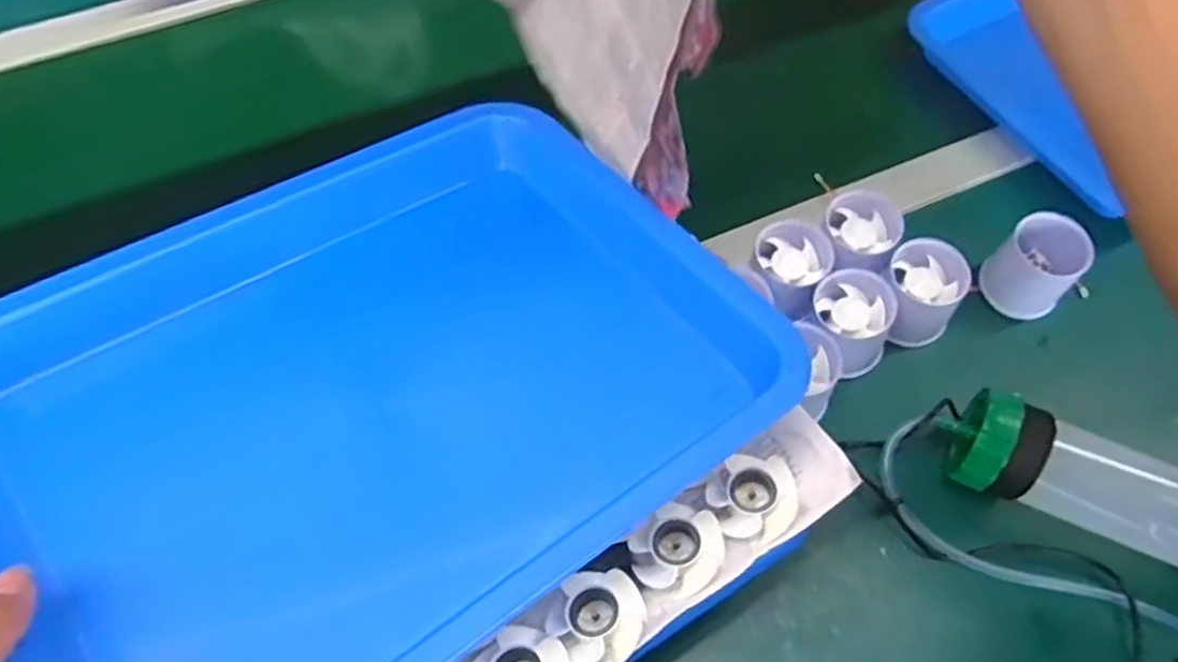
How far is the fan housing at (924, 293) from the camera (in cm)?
52.5
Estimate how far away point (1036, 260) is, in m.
0.516
